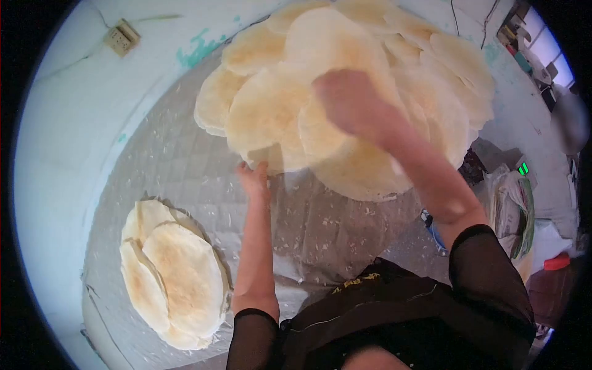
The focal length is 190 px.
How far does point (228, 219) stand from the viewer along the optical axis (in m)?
0.485

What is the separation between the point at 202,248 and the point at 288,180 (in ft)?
1.017

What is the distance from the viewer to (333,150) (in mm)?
467

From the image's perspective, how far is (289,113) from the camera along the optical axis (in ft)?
1.643

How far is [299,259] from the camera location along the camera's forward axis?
17.28 inches

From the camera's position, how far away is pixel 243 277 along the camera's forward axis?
29.3 centimetres

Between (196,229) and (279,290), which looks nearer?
(279,290)

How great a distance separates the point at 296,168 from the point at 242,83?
347 mm

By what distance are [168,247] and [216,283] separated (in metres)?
0.199

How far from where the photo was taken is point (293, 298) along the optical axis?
1.389ft

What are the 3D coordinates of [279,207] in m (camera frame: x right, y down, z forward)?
(-0.059, 0.055, 0.470)

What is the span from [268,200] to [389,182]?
29.1cm

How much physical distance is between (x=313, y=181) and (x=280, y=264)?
0.225 m

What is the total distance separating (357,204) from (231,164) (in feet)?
1.161

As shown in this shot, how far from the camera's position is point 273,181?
482 mm

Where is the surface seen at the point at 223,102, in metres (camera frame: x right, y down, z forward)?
(-0.257, -0.268, 0.530)

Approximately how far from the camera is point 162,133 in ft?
1.829

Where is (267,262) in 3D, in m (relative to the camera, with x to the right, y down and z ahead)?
(-0.067, 0.144, 0.329)

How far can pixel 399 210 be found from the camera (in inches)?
16.98
